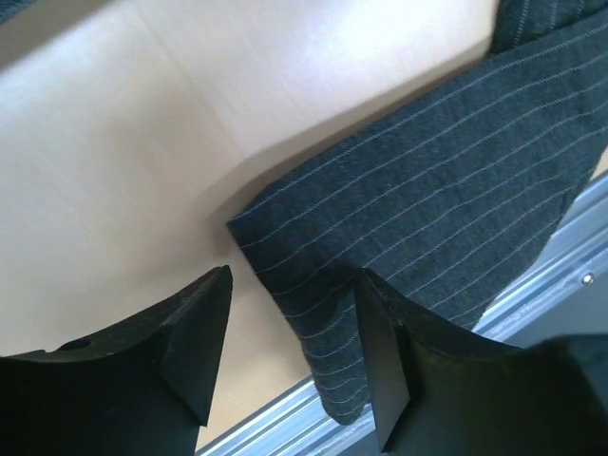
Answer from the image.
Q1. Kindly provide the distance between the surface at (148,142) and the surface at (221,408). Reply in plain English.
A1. The distance separating the surface at (148,142) and the surface at (221,408) is roughly 15.6 cm.

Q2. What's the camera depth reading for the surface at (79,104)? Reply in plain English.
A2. In camera coordinates, the surface at (79,104) has a depth of 11.7 cm.

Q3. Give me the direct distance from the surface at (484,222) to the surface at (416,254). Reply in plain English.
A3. distance from the surface at (484,222) to the surface at (416,254) is roughly 3.7 cm

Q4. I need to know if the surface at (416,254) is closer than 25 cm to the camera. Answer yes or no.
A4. Yes.

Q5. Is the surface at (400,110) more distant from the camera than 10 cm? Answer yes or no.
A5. Yes.

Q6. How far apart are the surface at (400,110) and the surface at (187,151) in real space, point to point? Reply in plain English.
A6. The distance of the surface at (400,110) from the surface at (187,151) is about 8.5 cm.

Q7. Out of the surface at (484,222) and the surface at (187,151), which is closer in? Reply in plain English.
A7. The nearer to the camera, of the surface at (484,222) and the surface at (187,151), is the surface at (187,151).

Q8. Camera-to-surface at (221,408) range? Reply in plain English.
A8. Measured from the camera, the surface at (221,408) is 21.2 cm away.

